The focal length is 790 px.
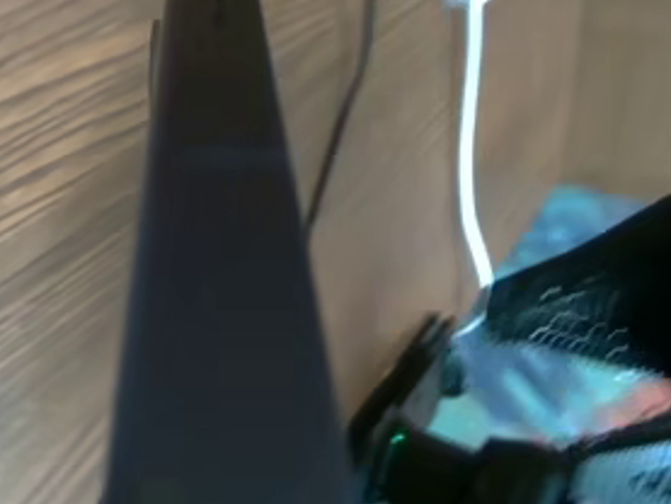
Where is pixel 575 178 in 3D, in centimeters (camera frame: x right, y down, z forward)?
(30.3, -9.7, 106.4)

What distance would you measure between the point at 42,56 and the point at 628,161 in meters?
0.87

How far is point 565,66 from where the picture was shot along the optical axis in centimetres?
93.6

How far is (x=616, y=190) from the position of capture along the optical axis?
3.420 feet

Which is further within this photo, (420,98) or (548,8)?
(548,8)

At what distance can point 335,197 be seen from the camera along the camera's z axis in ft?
1.67

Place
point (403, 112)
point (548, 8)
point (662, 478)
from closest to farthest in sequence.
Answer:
point (662, 478), point (403, 112), point (548, 8)

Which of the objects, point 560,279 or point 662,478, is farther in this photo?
point 560,279

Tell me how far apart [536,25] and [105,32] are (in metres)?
0.58

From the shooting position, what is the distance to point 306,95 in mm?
445

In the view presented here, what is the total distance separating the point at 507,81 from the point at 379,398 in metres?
0.32

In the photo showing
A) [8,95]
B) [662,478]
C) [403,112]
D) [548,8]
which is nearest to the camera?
[662,478]

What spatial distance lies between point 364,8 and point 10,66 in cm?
26.9

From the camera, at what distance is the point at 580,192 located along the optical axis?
107.0 centimetres

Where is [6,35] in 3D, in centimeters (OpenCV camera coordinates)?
(-11.4, -7.5, 25.6)

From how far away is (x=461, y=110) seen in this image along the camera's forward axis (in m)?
0.67

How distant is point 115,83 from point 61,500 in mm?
188

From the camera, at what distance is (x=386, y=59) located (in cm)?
52.3

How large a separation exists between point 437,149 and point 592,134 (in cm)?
44.5

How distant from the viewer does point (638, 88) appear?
96.1cm

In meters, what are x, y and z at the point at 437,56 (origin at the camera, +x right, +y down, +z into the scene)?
(0.074, -0.147, 0.600)

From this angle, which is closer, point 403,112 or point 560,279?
point 560,279

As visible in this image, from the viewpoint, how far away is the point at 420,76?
0.58m
